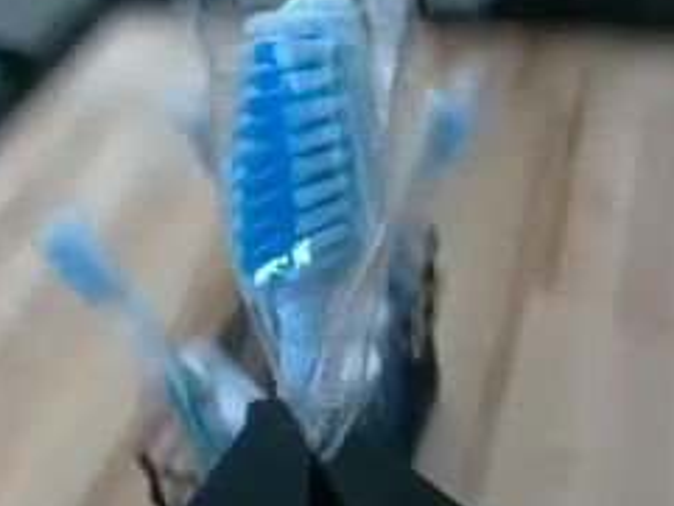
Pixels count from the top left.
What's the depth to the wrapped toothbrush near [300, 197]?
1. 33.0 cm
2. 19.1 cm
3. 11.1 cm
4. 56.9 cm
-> 3.
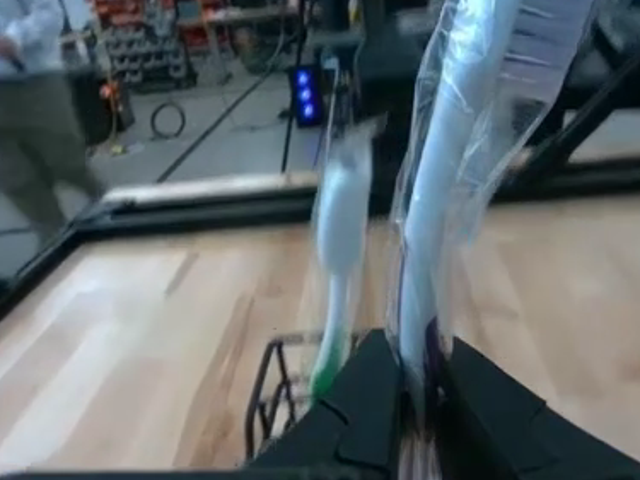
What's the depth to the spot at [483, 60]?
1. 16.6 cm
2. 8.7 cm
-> 2.
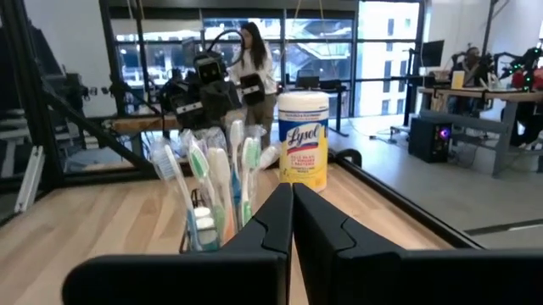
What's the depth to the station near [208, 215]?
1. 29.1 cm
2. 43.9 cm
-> 1.
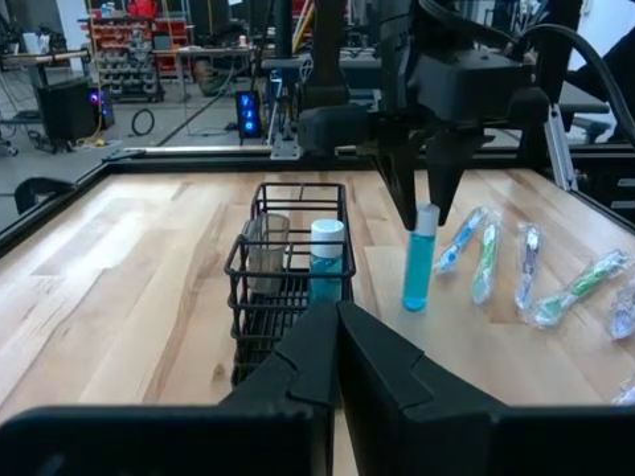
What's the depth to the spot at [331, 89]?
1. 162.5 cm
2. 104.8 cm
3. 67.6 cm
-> 3.
